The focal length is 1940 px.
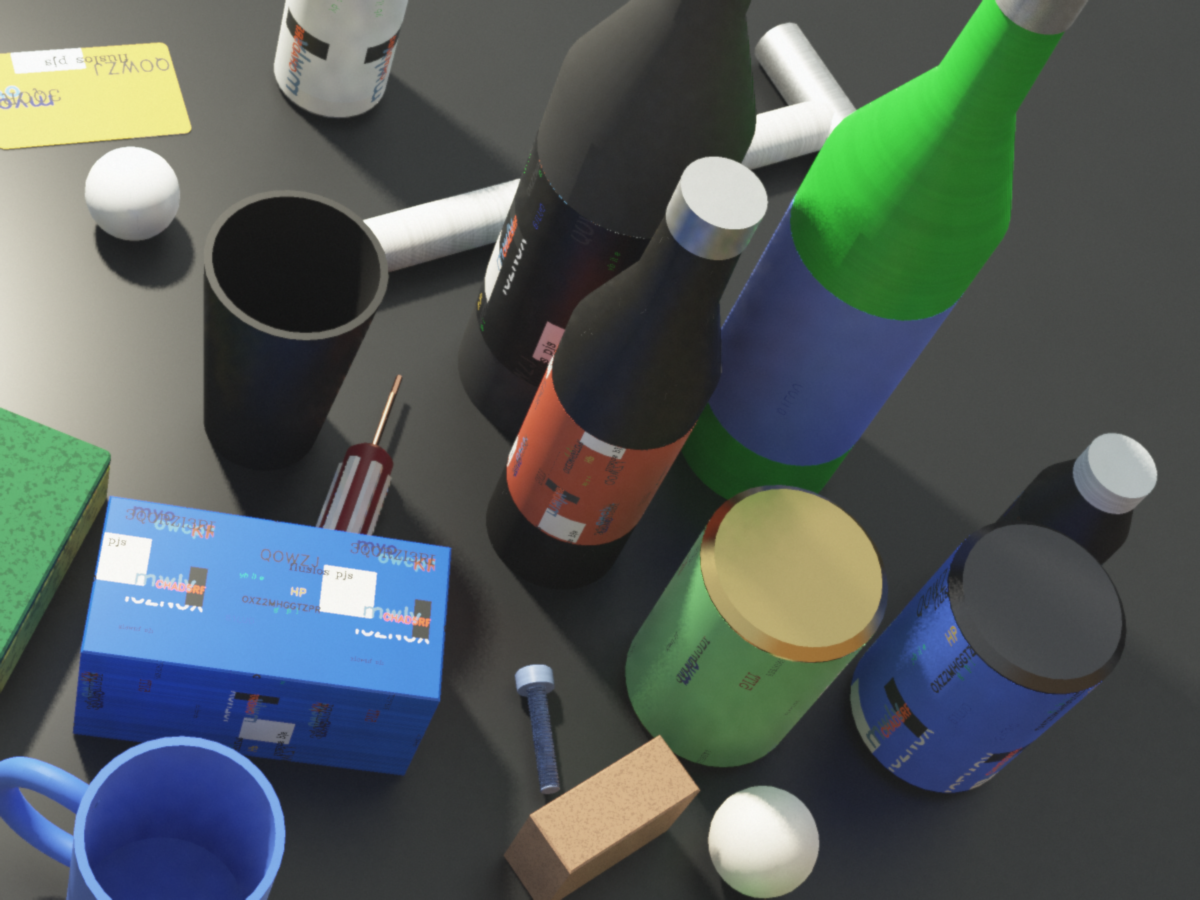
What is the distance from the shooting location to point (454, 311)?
2.864 feet

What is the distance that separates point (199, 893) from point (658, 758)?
176 mm

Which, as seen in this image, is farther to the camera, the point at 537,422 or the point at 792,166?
the point at 792,166

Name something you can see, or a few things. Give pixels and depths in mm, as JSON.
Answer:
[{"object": "bottle", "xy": [624, 388], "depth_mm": 693}, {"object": "box", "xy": [262, 637], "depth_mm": 686}]

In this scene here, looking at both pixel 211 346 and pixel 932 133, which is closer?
pixel 932 133

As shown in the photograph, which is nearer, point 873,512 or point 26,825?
point 26,825

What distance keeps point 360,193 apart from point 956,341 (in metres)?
0.296

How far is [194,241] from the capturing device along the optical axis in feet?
2.805

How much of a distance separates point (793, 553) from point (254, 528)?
19.9 cm

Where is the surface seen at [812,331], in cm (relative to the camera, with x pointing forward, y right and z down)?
(75.7, 8.3, -4.6)

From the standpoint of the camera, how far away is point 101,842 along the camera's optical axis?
0.681 metres

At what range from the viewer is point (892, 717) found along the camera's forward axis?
0.784 metres

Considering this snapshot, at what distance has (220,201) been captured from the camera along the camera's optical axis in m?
0.870

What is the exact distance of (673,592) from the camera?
0.742 metres

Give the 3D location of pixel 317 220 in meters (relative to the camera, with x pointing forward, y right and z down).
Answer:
(0.749, -0.109, -0.089)

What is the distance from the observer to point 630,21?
680 millimetres

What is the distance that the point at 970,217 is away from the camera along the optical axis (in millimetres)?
701

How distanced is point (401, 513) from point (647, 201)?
18.6 cm
